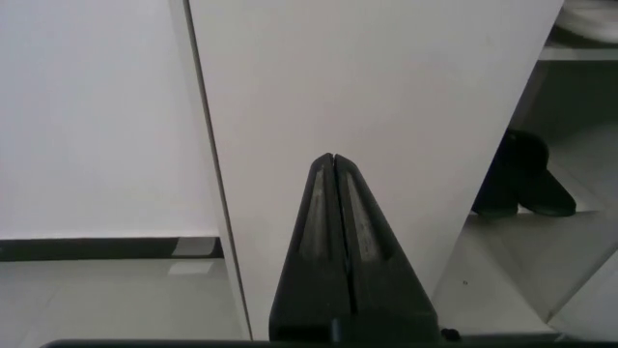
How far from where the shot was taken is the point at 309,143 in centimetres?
38.0

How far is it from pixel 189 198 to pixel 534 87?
0.766m

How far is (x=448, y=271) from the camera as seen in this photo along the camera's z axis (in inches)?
25.56

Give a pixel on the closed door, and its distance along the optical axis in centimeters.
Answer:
[387, 97], 35.1 centimeters

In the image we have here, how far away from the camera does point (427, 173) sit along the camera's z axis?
1.423 feet

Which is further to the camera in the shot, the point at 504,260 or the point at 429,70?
the point at 504,260

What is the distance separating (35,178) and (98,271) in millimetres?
255

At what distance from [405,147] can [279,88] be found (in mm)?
195

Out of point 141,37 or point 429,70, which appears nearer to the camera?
point 429,70

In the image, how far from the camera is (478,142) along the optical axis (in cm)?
39.7

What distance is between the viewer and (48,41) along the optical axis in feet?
1.622

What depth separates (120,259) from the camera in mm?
793

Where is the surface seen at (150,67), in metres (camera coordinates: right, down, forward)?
(-0.264, -0.185, 0.525)

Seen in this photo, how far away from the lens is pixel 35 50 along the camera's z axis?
0.503 meters

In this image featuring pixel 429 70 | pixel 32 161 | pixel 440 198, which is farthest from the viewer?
pixel 32 161

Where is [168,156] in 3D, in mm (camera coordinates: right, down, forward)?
(-283, -44, 638)

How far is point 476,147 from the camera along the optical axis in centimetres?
40.1

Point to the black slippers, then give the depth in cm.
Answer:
[522, 179], 50.7 cm

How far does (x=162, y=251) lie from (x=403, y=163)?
65.1cm
